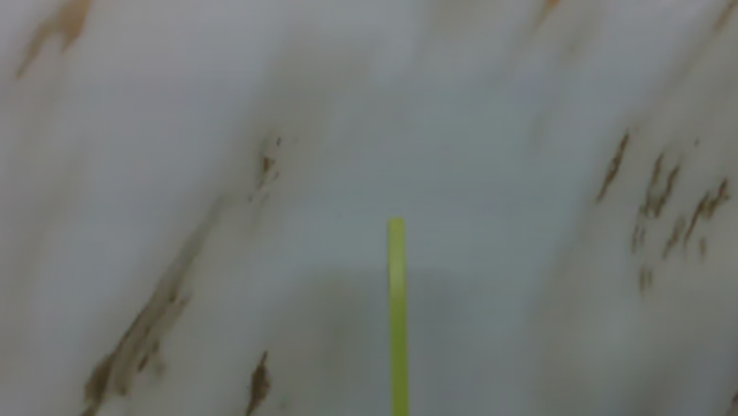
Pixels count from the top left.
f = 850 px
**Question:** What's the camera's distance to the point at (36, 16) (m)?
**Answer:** 0.291 m

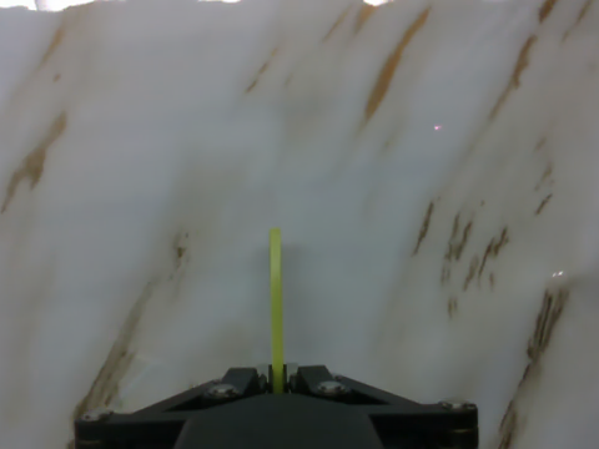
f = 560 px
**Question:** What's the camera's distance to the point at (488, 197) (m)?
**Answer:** 0.290 m

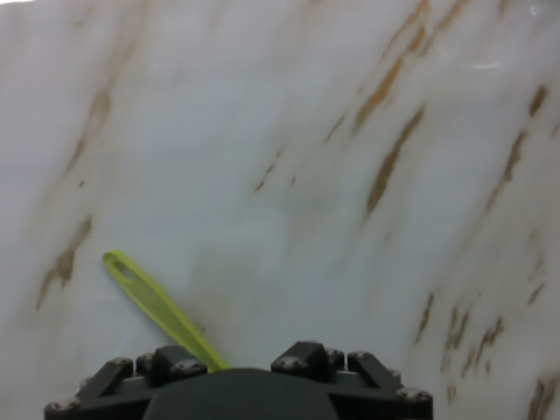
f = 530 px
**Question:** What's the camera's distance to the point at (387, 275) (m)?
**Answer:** 0.293 m

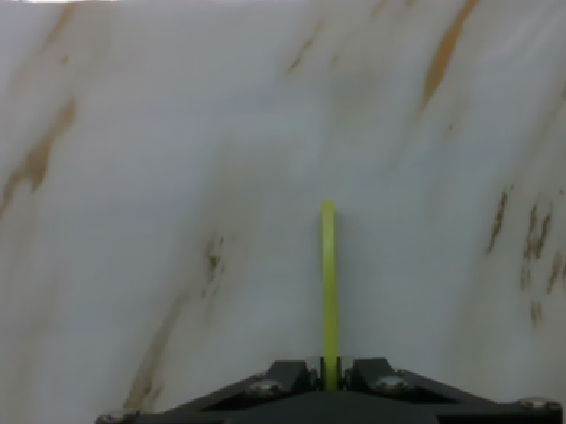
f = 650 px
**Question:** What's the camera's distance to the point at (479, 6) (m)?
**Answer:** 0.243 m

